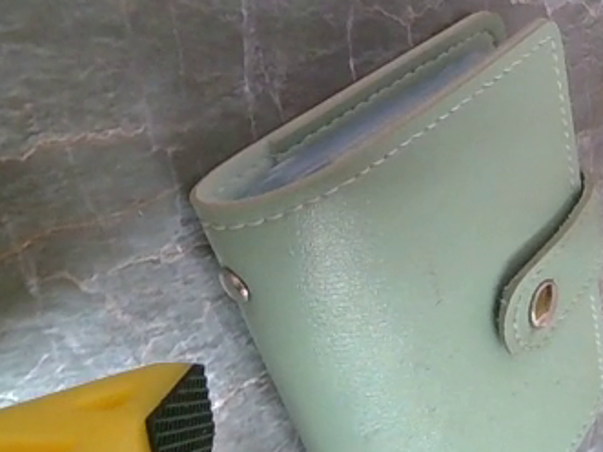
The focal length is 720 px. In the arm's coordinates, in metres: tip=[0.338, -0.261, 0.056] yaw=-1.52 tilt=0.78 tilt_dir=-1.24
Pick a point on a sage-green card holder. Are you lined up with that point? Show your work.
Sage-green card holder: pixel (405, 239)
Spot straight below the gripper: (292, 323)
Error right in the picture ≈ 0.020 m
Error up in the picture ≈ 0.010 m
Picture right, in the arm's axes = (cos(yaw), sin(yaw)) = (cos(-1.52), sin(-1.52)) = (0.051, -0.999)
Picture up, in the arm's axes = (-sin(yaw), cos(yaw)) = (0.999, 0.051)
Move = error right × picture right + error up × picture up = 0.020 × (0.051, -0.999) + 0.010 × (0.999, 0.051) = (0.011, -0.019) m
New position = tip + move = (0.338, -0.261) + (0.011, -0.019) = (0.349, -0.280) m
Length of the move = √(0.011² + (-0.019)²) = 0.022 m
Lined up (within 0.02 m)? 0.022 ≥ 0.02, so no
